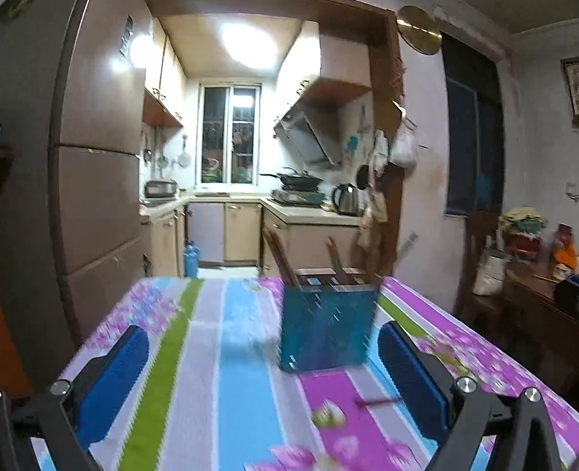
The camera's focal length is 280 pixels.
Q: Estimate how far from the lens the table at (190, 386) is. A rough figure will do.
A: I'd say 32 cm.
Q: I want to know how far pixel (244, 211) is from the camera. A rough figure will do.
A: Approximately 293 cm.
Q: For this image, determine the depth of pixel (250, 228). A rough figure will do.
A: Its depth is about 296 cm.
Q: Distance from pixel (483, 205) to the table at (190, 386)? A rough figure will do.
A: About 218 cm.
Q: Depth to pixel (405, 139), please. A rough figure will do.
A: Roughly 132 cm.
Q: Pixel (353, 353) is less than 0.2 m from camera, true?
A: no
